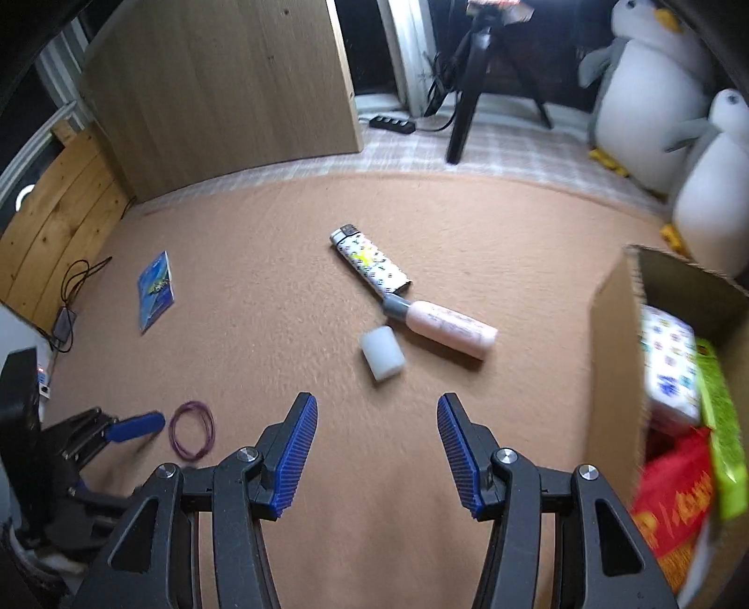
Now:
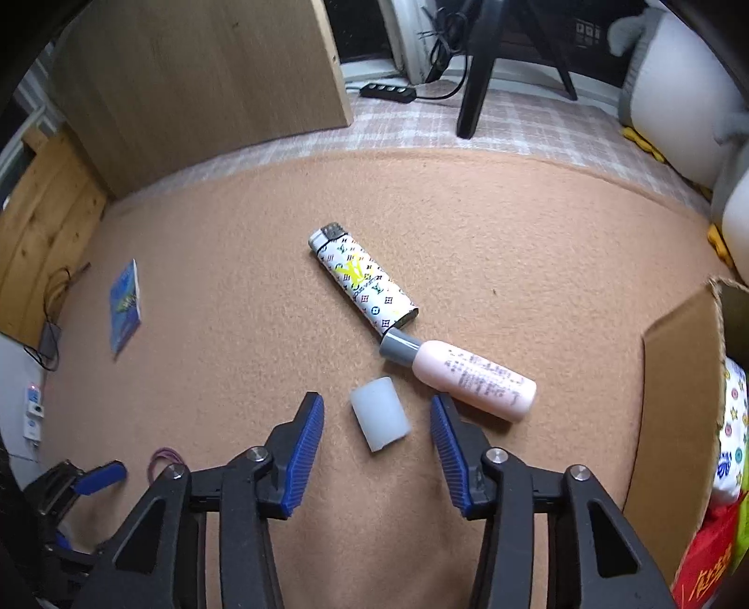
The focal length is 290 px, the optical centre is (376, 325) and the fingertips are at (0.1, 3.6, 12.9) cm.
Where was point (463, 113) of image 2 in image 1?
[452, 141]
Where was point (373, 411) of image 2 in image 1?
[377, 349]
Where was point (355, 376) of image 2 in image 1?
[363, 329]
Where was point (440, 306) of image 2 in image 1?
[427, 281]
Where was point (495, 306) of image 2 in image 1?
[467, 282]
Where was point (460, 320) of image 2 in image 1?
[441, 291]
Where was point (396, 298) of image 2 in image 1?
[396, 274]
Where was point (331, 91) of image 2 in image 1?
[347, 122]
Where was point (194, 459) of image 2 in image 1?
[220, 405]
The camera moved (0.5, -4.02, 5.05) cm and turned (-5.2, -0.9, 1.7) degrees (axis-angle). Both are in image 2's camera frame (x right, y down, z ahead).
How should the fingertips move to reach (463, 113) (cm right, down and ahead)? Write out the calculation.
In image 1: (452, 141)
Lens distortion: too large to triangulate
Depth ≈ 18.4 cm
Right of the camera ≈ 7.2 cm
Down from the camera ≈ -17.5 cm
Offset = (right, down, depth) − fingertips = (7.2, -17.5, 18.4) − (0.1, 3.6, 12.9) = (7.1, -21.1, 5.5) cm
Between the fingers? no
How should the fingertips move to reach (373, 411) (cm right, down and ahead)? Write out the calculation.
In image 1: (377, 349)
Lens distortion: small
Corrected for the turn = (377, 349) rotated by (5.2, 0.9, -1.7) degrees = (382, 323)
Parallax in y = 323 − 411 = -88 px
Pixels from centre = 323 − 325 = -2 px
Depth = (focal length × move down − pixels from centre × move ahead) / parallax = (290 × (-4.02) − (-2) × 5.05) / (-88) = (-1165.8 − (-10.1)) / (-88) = -1155.7 / (-88) = 13.1 cm
Right of the camera ≈ -0.1 cm
Down from the camera ≈ 4.1 cm
Offset = (right, down, depth) − fingertips = (-0.1, 4.1, 13.1) − (0.1, 3.6, 12.9) = (-0.2, 0.5, 0.2) cm
Between the fingers? yes
